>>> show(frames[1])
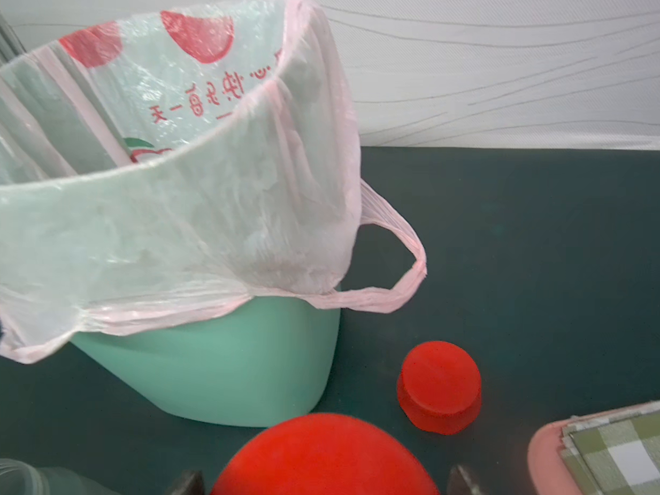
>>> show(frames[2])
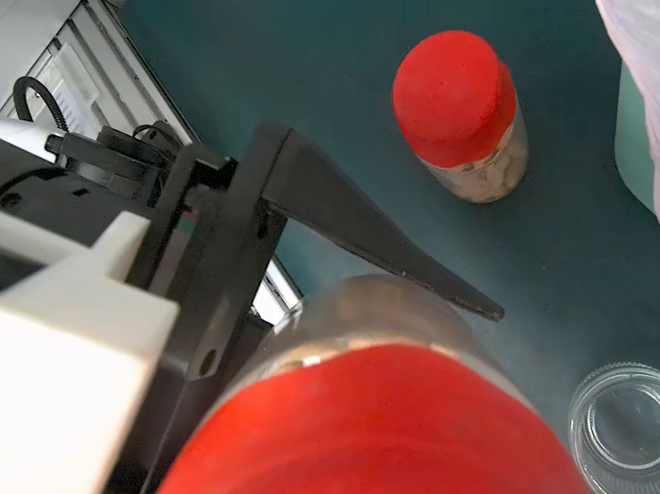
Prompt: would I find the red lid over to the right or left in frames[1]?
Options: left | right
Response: right

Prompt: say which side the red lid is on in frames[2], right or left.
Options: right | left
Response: right

